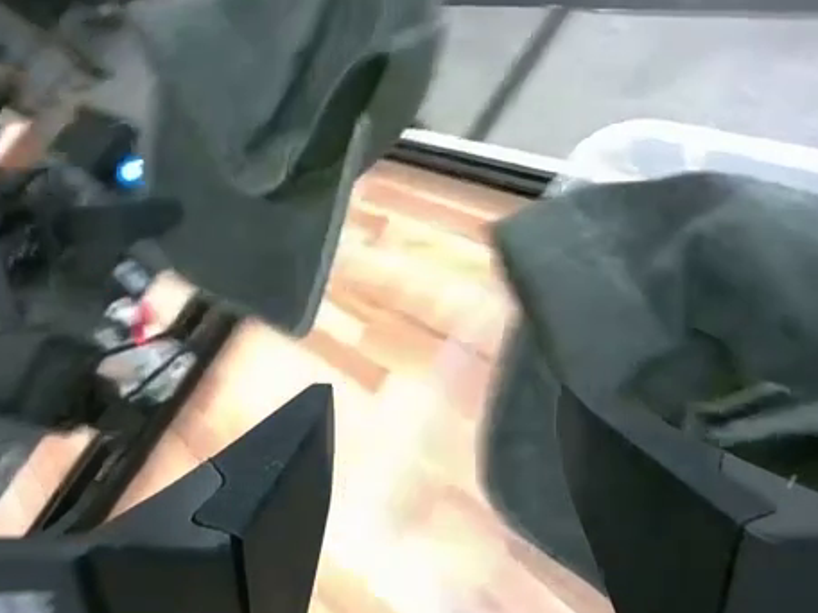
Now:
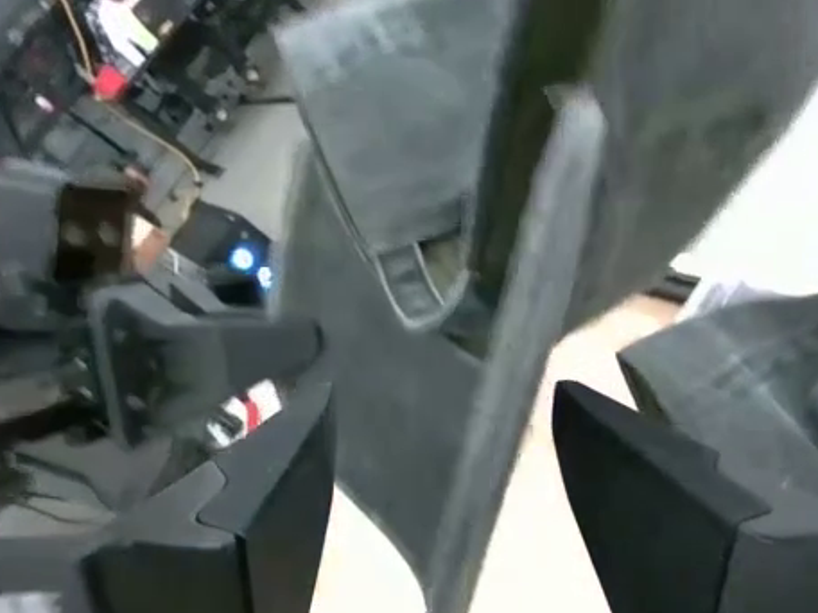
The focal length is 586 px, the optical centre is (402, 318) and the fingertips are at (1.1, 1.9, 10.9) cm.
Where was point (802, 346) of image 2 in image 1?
[646, 223]
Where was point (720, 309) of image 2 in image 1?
[579, 193]
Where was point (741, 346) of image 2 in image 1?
[593, 224]
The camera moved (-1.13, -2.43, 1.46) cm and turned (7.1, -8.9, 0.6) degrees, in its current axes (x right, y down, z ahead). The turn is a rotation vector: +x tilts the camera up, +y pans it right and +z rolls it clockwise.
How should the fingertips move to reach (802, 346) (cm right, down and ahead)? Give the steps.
Same point in image 1: (646, 223)
Lens distortion: small
With the camera's turn undone = (646, 223) rotated by (-7.1, 8.9, -0.6) degrees = (756, 289)
Shift in y = 289 - 346 = -57 px
Pixels from centre = 289 - 318 = -29 px
Depth = (focal length · move down - pixels from centre · move ahead) / shift = (586 · (-2.43) - (-29) · 1.46) / (-57) = (-1423.98 - (-42.34)) / (-57) = -1381.64 / (-57) = 24.2 cm
Right of the camera ≈ 16.8 cm
Down from the camera ≈ 1.2 cm
From the fingertips = (right, down, depth) - fingertips = (16.8, 1.2, 24.2) - (1.1, 1.9, 10.9) = (15.7, -0.7, 13.3) cm
Between the fingers? no
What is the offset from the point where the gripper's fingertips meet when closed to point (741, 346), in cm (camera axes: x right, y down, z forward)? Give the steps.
Same point in image 1: (593, 224)
Lens distortion: small
With the camera's turn undone = (593, 224) rotated by (-7.1, 8.9, -0.6) degrees = (696, 291)
Shift in y = 291 - 346 = -55 px
Pixels from centre = 291 - 318 = -27 px
Depth = (focal length · move down - pixels from centre · move ahead) / shift = (586 · (-2.43) - (-27) · 1.46) / (-55) = (-1423.98 - (-39.42)) / (-55) = -1384.56 / (-55) = 25.2 cm
Right of the camera ≈ 14.8 cm
Down from the camera ≈ 1.2 cm
From the fingertips = (right, down, depth) - fingertips = (14.8, 1.2, 25.2) - (1.1, 1.9, 10.9) = (13.7, -0.7, 14.3) cm
Between the fingers? no
